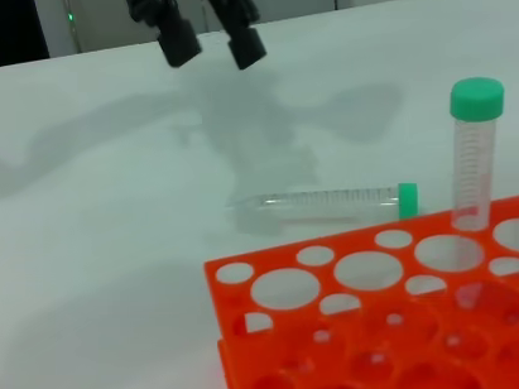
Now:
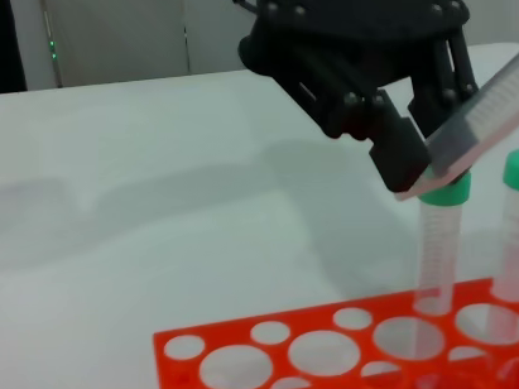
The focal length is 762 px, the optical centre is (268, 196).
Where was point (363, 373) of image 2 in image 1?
[407, 286]
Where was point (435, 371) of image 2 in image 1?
[476, 281]
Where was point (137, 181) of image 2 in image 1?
[170, 134]
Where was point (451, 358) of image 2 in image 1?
[491, 268]
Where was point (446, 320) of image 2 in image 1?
[484, 234]
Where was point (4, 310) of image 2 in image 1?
[56, 258]
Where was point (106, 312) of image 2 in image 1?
[153, 255]
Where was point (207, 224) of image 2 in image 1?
[242, 169]
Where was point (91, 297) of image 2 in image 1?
[137, 242]
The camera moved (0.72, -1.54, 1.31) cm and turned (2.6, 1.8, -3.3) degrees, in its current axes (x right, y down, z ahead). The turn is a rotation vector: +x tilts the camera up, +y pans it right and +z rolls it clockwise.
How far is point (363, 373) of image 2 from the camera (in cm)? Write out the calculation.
In image 1: (407, 286)
Lens distortion: small
With the camera's turn undone = (407, 286) rotated by (-2.6, -1.8, 3.3) degrees = (377, 328)
Disparity in y = 328 − 373 = -45 px
Pixels from centre = 328 − 196 = 132 px
Depth = (focal length × move down − pixels from centre × move ahead) / disparity = (762 × (-1.54) − 132 × 1.31) / (-45) = (-1173.48 − 172.92) / (-45) = -1346.4 / (-45) = 29.9 cm
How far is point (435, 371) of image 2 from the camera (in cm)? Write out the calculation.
In image 1: (476, 281)
Lens distortion: small
With the camera's turn undone = (476, 281) rotated by (-2.6, -1.8, 3.3) degrees = (446, 327)
Disparity in y = 327 − 371 = -44 px
Pixels from centre = 327 − 196 = 131 px
Depth = (focal length × move down − pixels from centre × move ahead) / disparity = (762 × (-1.54) − 131 × 1.31) / (-44) = (-1173.48 − 171.61) / (-44) = -1345.09 / (-44) = 30.6 cm
